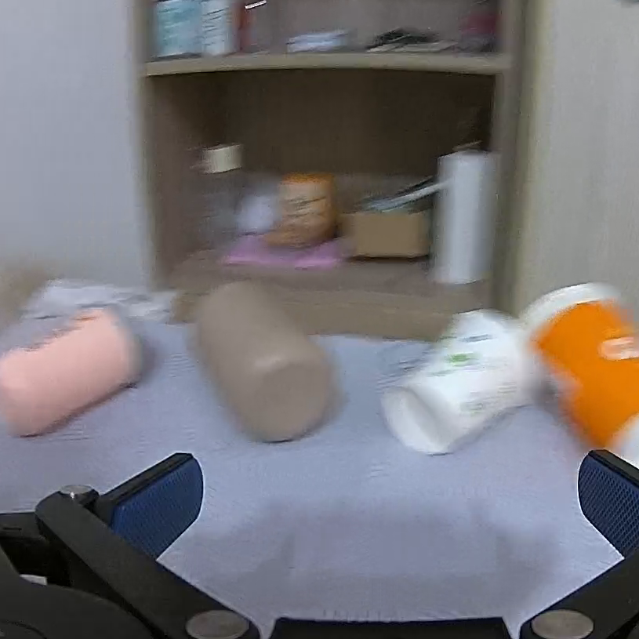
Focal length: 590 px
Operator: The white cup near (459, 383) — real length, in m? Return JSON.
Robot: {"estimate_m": 0.111}
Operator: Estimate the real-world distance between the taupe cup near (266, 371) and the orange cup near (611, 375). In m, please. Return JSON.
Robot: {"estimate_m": 0.212}
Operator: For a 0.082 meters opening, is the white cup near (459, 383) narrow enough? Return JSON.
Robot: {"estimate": true}
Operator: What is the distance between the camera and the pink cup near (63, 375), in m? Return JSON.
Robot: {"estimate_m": 0.351}
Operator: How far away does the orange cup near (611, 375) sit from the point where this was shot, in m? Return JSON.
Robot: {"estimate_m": 0.349}
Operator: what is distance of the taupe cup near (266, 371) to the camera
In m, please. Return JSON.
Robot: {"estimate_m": 0.336}
